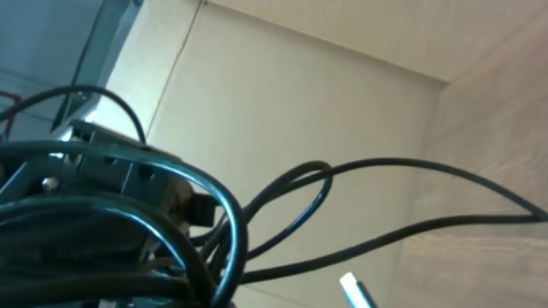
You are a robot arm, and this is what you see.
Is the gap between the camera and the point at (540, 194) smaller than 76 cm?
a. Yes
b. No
a
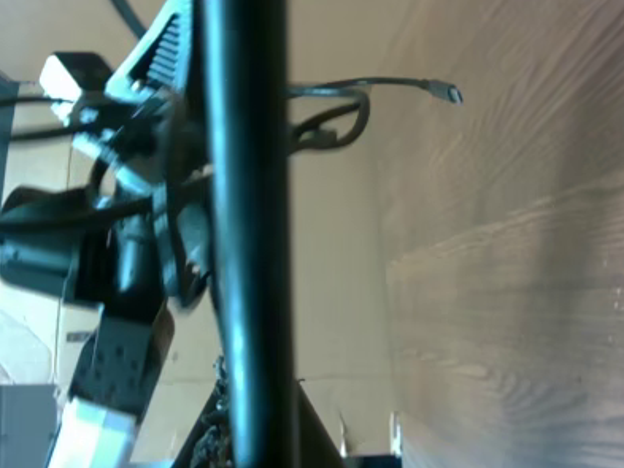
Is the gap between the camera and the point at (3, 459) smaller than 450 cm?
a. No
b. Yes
b
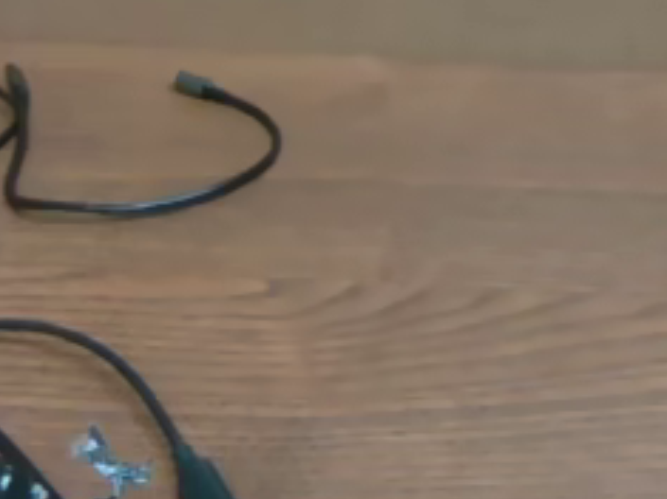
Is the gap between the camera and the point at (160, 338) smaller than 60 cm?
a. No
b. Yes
b
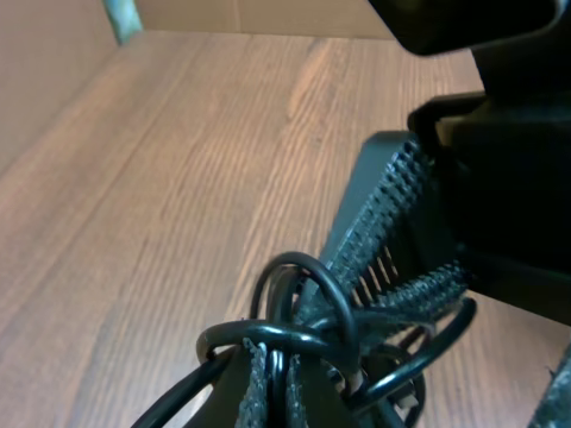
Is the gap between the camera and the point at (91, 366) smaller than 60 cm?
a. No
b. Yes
b
